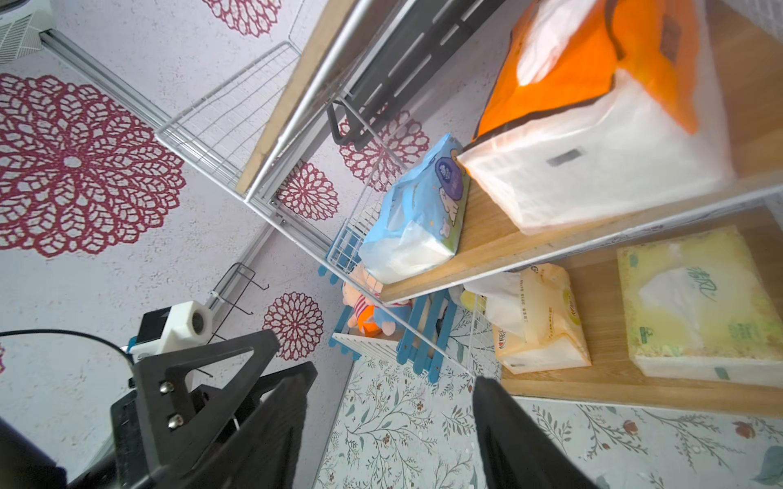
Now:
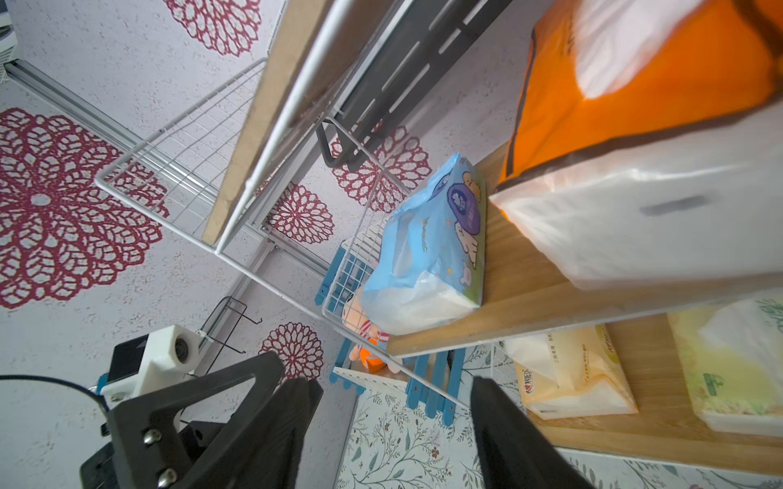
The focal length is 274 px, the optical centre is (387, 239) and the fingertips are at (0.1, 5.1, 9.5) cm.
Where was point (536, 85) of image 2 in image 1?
[502, 76]
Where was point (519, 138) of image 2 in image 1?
[484, 116]
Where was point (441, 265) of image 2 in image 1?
[425, 217]
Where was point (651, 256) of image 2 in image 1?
[564, 202]
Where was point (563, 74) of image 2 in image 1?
[513, 68]
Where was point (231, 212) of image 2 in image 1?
[262, 164]
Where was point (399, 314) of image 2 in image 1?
[390, 260]
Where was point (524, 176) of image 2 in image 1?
[479, 140]
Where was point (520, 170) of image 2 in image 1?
[477, 137]
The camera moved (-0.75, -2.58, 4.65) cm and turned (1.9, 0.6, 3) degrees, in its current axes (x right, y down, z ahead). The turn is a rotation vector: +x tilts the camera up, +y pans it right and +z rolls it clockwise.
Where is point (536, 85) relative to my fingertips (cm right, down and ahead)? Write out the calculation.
Match in image 1: (502, 76)
Lens distortion: small
Corrected for the turn = (502, 76) rotated by (-1.9, -0.6, -3) degrees = (488, 83)
Disparity in x = 488 - 536 = -48 px
Pixels from centre = 488 - 387 = 101 px
Depth = (focal length × move right - pixels from centre × move ahead) / disparity = (274 × (-0.75) - 101 × 4.65) / (-48) = (-205.5 - 469.65) / (-48) = -675.15 / (-48) = 14.1 cm
Right of the camera ≈ 7.7 cm
Down from the camera ≈ -7.4 cm
From the fingertips = (right, down, depth) - fingertips = (7.7, -7.4, 14.1) - (0.1, 5.1, 9.5) = (7.6, -12.5, 4.6) cm
Between the fingers? no
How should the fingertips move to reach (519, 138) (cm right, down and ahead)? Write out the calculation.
Match in image 1: (484, 116)
Lens distortion: small
Corrected for the turn = (484, 116) rotated by (-1.9, -0.6, -3) degrees = (473, 122)
Disparity in x = 473 - 519 = -46 px
Pixels from centre = 473 - 387 = 86 px
Depth = (focal length × move right - pixels from centre × move ahead) / disparity = (274 × (-0.75) - 86 × 4.65) / (-46) = (-205.5 - 399.9) / (-46) = -605.4 / (-46) = 13.2 cm
Right of the camera ≈ 6.3 cm
Down from the camera ≈ -4.5 cm
From the fingertips = (right, down, depth) - fingertips = (6.3, -4.5, 13.2) - (0.1, 5.1, 9.5) = (6.2, -9.6, 3.7) cm
Between the fingers? no
